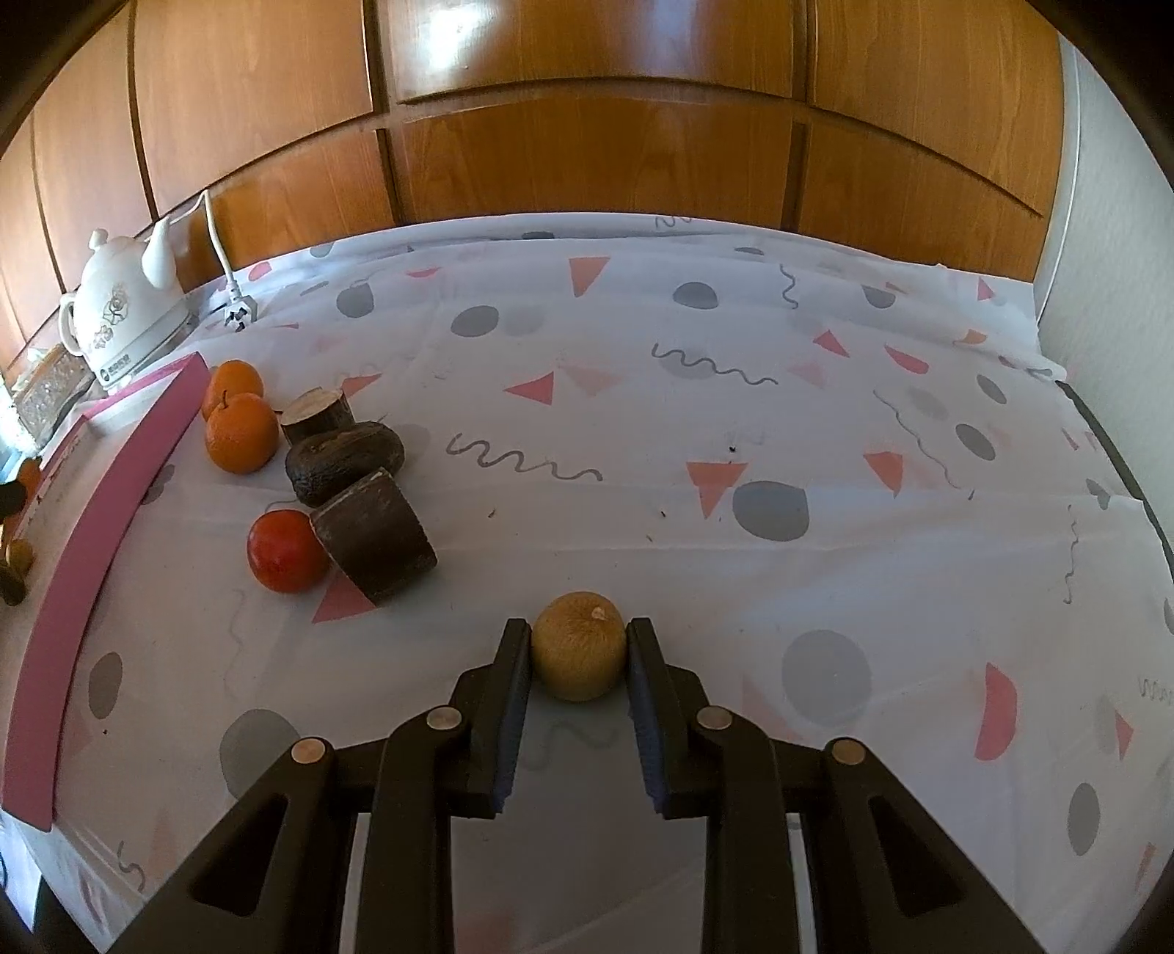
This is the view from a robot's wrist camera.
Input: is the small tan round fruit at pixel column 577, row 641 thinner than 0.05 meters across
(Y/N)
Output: Y
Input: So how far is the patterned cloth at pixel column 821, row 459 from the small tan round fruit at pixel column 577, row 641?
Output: 0.134 meters
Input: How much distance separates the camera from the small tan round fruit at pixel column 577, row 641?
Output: 0.107 meters
